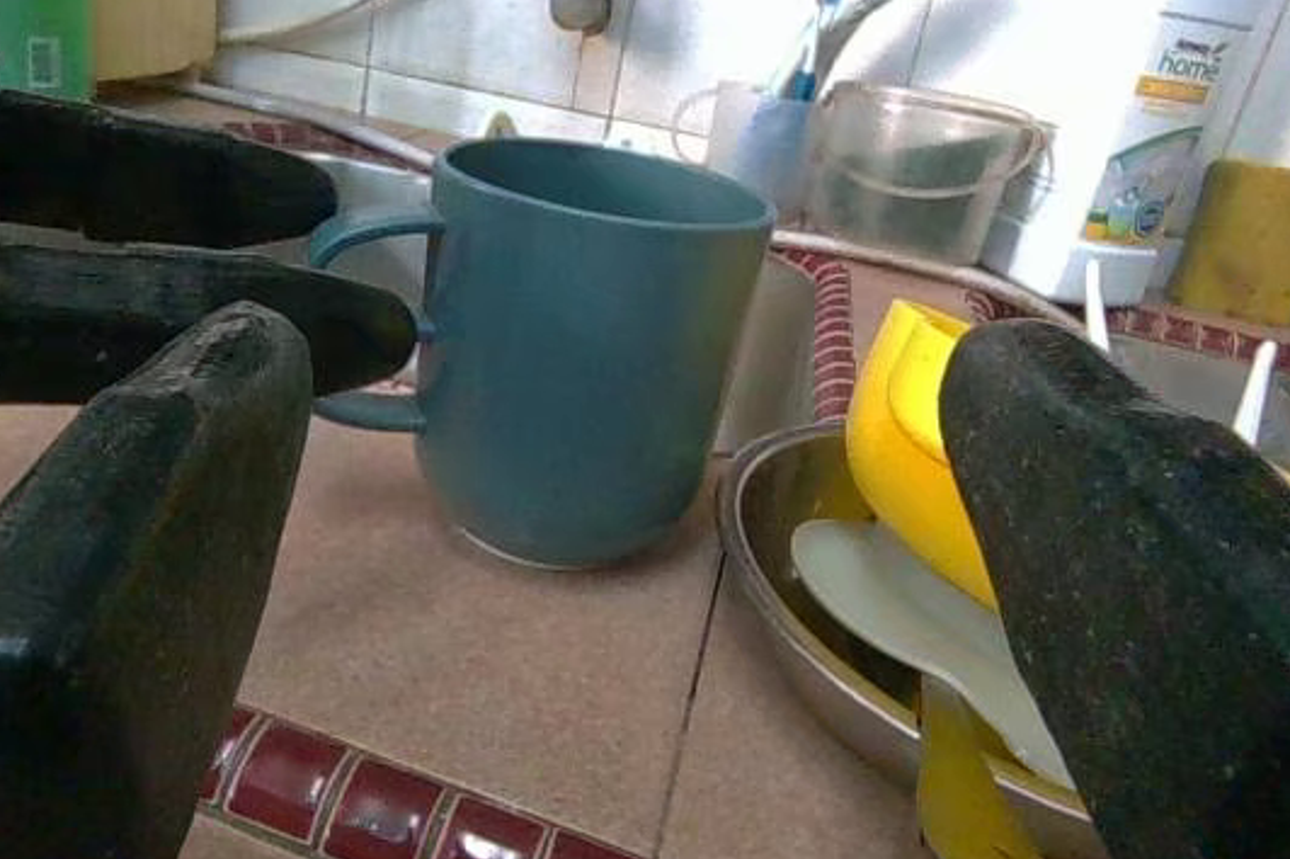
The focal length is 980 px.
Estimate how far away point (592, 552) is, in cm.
24.1
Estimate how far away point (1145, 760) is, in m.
0.069
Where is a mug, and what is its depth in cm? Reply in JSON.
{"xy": [588, 268], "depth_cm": 20.9}
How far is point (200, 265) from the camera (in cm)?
15.5
